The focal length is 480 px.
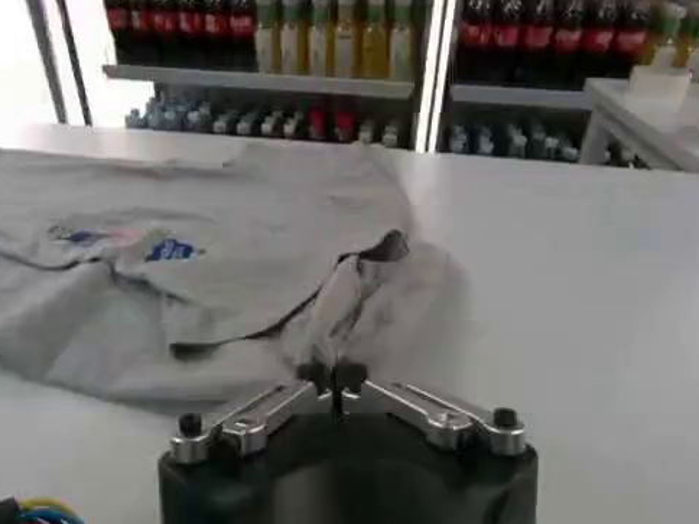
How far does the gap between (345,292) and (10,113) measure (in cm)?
261.2

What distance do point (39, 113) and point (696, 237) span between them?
257.1 cm

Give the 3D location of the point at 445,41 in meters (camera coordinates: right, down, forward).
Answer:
(0.218, -0.504, 1.115)

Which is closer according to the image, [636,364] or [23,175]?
[636,364]

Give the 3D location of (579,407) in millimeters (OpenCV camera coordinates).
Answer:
(126, 80, 268)

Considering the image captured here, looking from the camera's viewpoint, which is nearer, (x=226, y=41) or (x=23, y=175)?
(x=23, y=175)

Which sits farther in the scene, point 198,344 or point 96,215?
point 96,215

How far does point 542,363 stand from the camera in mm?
295

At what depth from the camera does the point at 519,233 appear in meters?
0.438

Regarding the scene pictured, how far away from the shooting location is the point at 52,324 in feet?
0.909

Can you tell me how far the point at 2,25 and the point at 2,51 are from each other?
0.372ft

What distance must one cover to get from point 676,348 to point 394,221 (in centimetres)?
22.2

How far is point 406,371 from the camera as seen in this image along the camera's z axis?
0.920ft

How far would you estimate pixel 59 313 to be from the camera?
28.3cm

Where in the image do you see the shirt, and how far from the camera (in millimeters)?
[142, 270], 322 millimeters

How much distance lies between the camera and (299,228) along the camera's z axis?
0.409 m

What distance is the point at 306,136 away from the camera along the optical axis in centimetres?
138.9

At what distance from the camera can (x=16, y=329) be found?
263mm
